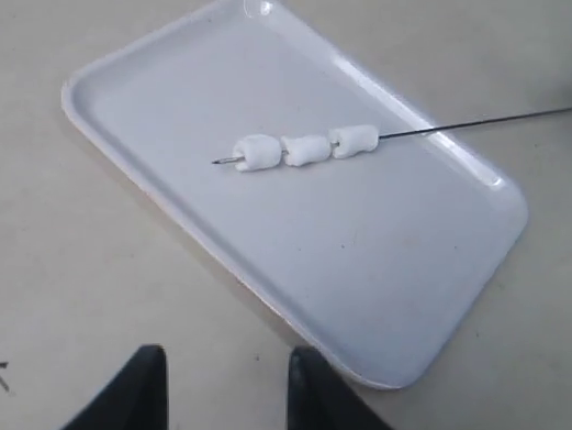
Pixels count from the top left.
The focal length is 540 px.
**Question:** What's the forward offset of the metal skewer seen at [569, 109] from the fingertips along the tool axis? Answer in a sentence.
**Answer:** That'd be 33 centimeters.

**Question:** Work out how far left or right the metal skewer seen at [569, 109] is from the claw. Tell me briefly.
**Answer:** Around 27 centimeters right.

